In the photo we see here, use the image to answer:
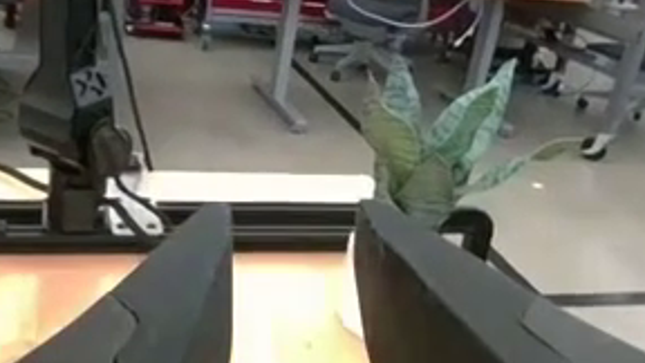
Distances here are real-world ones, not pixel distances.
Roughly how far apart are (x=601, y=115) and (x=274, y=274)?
4.104 metres

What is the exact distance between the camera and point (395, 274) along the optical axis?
0.089m

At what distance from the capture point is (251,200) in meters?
0.791

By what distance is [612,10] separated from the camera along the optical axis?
142.37 inches

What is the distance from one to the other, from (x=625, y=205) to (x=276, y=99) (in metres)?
1.593

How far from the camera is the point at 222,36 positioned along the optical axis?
4.643 m

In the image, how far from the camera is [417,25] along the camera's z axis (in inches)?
147.41

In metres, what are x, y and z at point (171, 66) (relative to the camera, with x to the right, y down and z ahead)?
(-0.853, -0.647, 3.963)

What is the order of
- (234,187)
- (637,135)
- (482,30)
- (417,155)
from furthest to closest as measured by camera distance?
(637,135) > (482,30) > (234,187) > (417,155)

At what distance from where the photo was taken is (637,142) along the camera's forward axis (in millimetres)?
4083

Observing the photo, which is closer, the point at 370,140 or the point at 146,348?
the point at 146,348

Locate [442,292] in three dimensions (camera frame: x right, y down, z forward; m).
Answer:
(0.012, 0.011, 0.078)

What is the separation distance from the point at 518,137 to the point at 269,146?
138.7 cm

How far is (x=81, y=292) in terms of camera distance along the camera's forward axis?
61.1cm

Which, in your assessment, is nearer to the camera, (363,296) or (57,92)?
(363,296)

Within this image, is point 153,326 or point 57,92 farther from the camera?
point 57,92

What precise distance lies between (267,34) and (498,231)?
241.9 cm

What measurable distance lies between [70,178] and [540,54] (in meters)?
4.350

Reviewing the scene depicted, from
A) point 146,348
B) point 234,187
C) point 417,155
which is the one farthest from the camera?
point 234,187

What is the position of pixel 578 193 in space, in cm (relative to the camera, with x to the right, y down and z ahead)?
(108.1, 4.1, 329.9)

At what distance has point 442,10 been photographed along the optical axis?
4076mm

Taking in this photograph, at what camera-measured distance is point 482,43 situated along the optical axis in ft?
12.610

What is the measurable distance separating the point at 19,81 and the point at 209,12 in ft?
4.563
